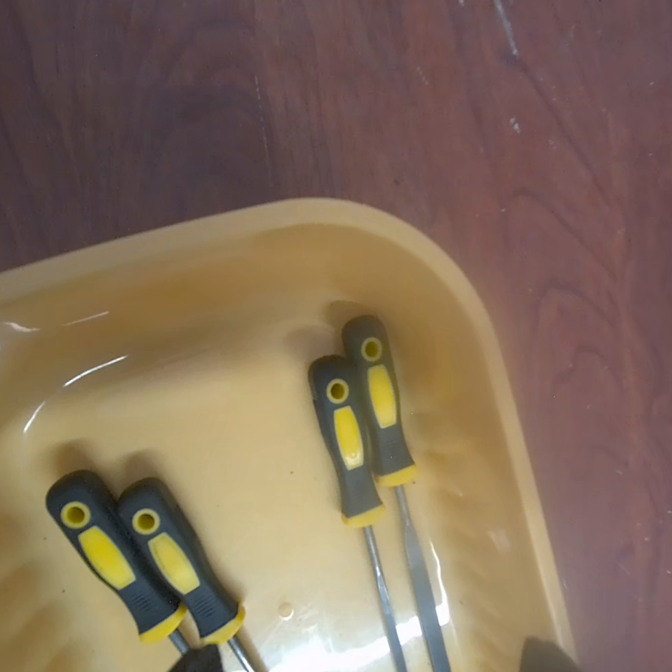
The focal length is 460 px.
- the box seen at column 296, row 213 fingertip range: 10 centimeters
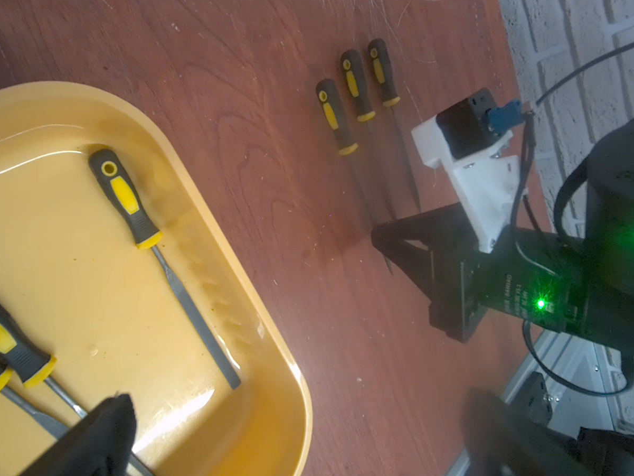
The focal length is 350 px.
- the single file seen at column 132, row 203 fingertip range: 17 centimeters
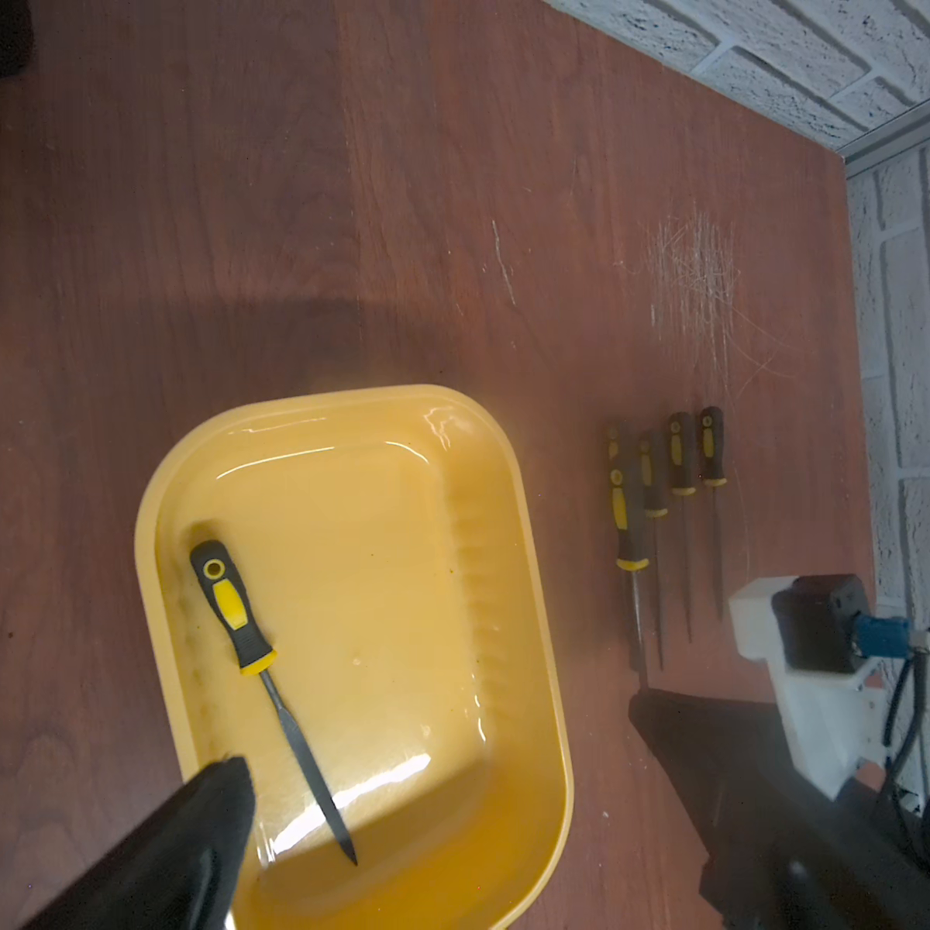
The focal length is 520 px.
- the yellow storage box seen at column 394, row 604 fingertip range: 21 centimeters
